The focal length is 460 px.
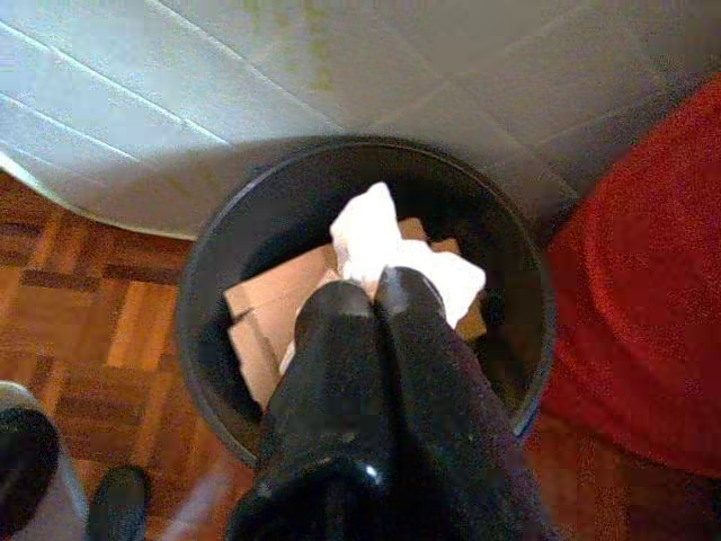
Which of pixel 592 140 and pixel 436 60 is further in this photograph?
pixel 592 140

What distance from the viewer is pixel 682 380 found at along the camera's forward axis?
351mm

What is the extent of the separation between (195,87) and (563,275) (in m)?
0.343

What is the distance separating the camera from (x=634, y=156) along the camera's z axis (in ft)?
0.913

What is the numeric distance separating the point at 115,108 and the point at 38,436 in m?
0.283

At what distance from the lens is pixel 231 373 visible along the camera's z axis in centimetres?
39.9

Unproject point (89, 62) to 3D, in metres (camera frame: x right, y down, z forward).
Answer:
(-0.213, -0.163, 0.359)

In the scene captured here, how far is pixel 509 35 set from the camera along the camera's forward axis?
28.9 cm

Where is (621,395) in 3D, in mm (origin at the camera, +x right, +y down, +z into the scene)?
(240, 116, 416)

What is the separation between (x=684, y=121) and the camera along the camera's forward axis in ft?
0.775

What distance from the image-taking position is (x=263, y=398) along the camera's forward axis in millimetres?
396

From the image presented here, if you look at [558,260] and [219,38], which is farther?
[558,260]

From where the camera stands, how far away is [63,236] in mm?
724

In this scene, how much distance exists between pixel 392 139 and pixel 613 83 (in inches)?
6.75

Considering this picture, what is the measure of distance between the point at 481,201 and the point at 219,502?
493mm

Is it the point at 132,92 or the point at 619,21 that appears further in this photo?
the point at 132,92

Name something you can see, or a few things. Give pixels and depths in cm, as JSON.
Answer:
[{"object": "crumpled white paper", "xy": [383, 239], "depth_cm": 11.2}]

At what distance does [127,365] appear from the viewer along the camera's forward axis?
0.651 m
